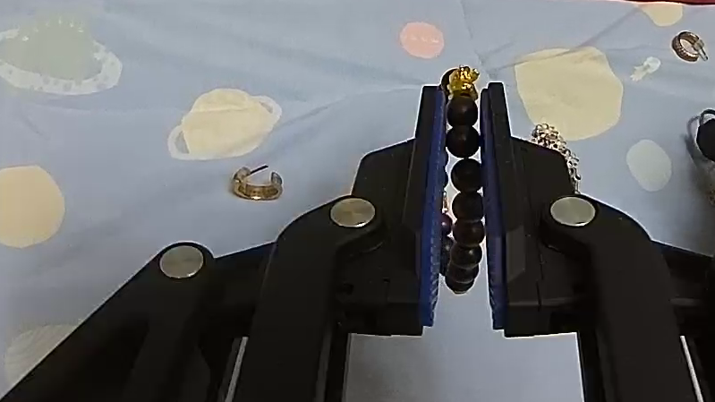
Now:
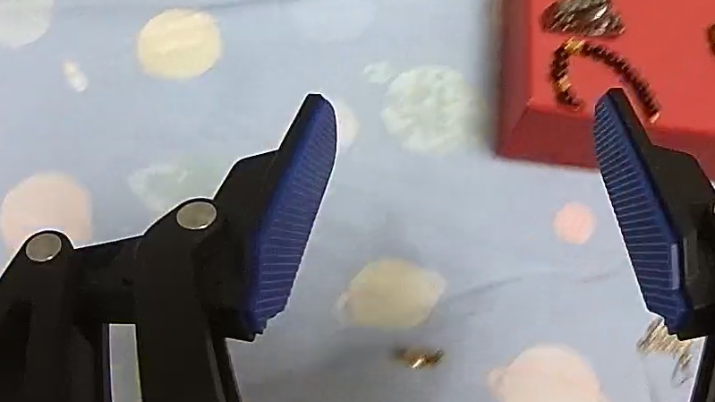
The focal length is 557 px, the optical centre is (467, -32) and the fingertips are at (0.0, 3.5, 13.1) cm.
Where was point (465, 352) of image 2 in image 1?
[305, 175]
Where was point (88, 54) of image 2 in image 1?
out of view
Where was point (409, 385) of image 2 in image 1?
[248, 218]
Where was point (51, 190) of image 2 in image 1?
out of view
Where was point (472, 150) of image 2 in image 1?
out of view
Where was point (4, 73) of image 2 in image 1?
out of view
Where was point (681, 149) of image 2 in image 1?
out of view
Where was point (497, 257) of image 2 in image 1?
[338, 77]
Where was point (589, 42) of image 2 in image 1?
out of view
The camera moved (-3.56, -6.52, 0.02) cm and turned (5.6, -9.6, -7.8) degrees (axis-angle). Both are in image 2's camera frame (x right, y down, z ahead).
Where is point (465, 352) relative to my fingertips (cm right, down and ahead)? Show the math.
Same point in image 1: (305, 175)
Lens distortion: too large to triangulate
Depth by eye ≈ 18.1 cm
Right of the camera ≈ -0.1 cm
Down from the camera ≈ 15.1 cm
Offset = (right, down, depth) - fingertips = (-0.1, 15.1, 18.1) - (0.0, 3.5, 13.1) = (-0.1, 11.6, 5.0) cm
If I closed now, would that point be between the fingertips? no
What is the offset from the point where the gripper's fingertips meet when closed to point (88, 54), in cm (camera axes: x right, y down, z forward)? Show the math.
Same point in image 1: out of view, so can't triangulate
Depth by eye ≈ 23.0 cm
Right of the camera ≈ -19.1 cm
Down from the camera ≈ 4.3 cm
Offset = (right, down, depth) - fingertips = (-19.1, 4.3, 23.0) - (0.0, 3.5, 13.1) = (-19.1, 0.8, 9.9) cm
If I closed now, would that point be between the fingertips? no
